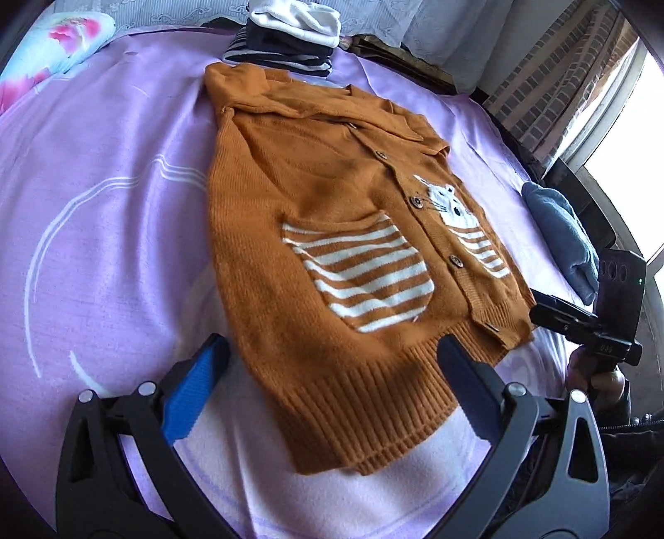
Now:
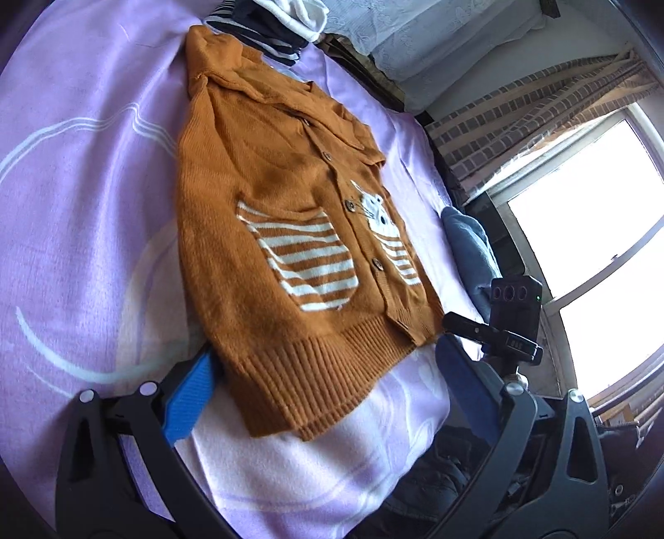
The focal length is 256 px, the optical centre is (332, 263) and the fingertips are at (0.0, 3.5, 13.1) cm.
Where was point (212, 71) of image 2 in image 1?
[235, 101]
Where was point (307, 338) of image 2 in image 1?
[364, 363]
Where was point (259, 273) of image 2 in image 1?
[304, 297]
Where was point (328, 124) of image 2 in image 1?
[377, 122]
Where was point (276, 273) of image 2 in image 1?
[324, 295]
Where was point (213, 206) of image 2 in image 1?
[249, 234]
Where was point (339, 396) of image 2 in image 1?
[406, 426]
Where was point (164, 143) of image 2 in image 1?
[199, 182]
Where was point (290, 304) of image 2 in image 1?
[341, 328]
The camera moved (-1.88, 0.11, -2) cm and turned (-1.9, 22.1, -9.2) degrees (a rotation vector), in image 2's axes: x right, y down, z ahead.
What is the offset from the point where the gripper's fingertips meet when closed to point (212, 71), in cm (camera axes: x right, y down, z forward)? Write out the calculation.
Match in image 1: (235, 101)
Lens distortion: too large to triangulate
Depth by eye ≈ 15.6 cm
Right of the camera ≈ -10.4 cm
Down from the camera ≈ -16.8 cm
Offset = (right, down, depth) − fingertips = (-10.4, -16.8, 15.6) − (0.0, 3.5, 13.1) = (-10.4, -20.3, 2.5) cm
Between the fingers? no
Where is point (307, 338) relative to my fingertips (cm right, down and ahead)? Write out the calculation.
Match in image 1: (364, 363)
Lens distortion: small
Without the rotation = (364, 363) rotated by (1.9, -22.1, 9.2) degrees = (248, 353)
Parallax in x = 248 − 307 = -59 px
Pixels from centre = 248 − 332 = -84 px
Depth = (focal length × move right − pixels from centre × move ahead) / parallax = (256 × (-1.88) − (-84) × (-2)) / (-59) = (-481.28 − 168) / (-59) = -649.28 / (-59) = 11.0 cm
Right of the camera = (x − centre x) × depth / focal length = (307 − 332) × 11.0 / 256 = -1.1 cm
Down from the camera = (y − centre y) × depth / focal length = (338 − 263) × 11.0 / 256 = 3.2 cm
Offset = (right, down, depth) − fingertips = (-1.1, 3.2, 11.0) − (0.0, 3.5, 13.1) = (-1.1, -0.3, -2.1) cm
Between the fingers? yes
